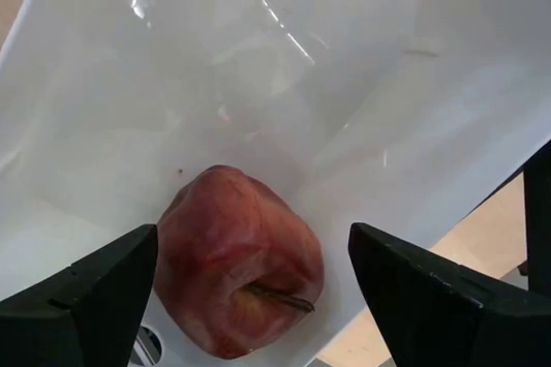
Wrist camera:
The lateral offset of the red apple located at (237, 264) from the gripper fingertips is 8 mm to the left.
